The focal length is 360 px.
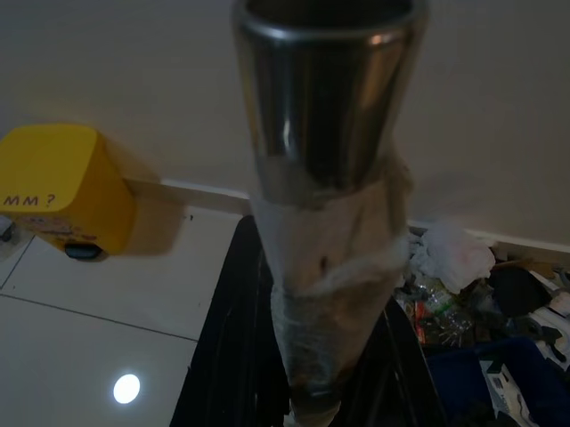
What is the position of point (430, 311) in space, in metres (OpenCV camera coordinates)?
(0.336, 0.235, 0.850)

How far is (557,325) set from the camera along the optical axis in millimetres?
812

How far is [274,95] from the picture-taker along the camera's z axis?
0.06 metres

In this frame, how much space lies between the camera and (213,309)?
6.7cm

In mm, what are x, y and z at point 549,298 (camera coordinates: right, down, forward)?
(606, 201, 835)

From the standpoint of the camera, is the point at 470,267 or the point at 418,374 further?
the point at 470,267

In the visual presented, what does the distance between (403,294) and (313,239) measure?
0.88m

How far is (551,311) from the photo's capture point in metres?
0.83

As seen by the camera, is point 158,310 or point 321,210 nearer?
point 321,210

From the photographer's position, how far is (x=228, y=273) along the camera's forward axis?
0.07 metres

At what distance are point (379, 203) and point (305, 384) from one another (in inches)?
1.39

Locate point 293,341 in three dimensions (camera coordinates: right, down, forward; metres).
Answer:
(0.001, 0.022, 0.062)

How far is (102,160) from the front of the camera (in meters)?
0.88

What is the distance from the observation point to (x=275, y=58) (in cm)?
6.1

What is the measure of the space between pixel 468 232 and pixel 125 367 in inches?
34.96

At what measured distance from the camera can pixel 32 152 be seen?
2.751 ft

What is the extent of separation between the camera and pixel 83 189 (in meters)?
0.81

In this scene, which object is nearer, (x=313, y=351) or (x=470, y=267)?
(x=313, y=351)

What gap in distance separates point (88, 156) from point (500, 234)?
0.99 meters

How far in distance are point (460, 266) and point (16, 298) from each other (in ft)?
3.68

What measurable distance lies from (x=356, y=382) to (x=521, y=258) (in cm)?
102.3
